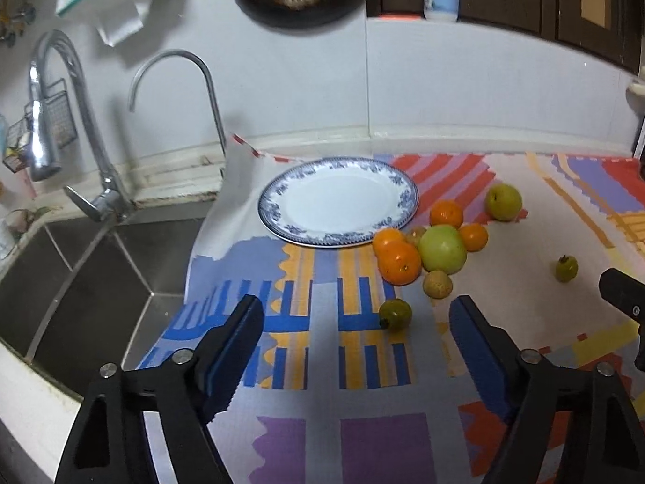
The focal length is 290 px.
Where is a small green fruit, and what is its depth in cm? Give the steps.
Position in the image: (394, 313)
Edge pixels: (378, 309), (411, 320)
Size in the image = √((411 - 378)² + (320 - 309)²) = 35 px
Physical size ≈ 2.9 cm
Distance from the camera = focal length · physical size / size in the image = 290 · 2.9 / 35 = 24.0 cm
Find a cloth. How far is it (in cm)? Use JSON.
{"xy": [383, 452], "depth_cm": 15.0}
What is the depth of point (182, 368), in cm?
6.3
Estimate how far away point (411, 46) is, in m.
0.389
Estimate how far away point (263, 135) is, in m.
0.471
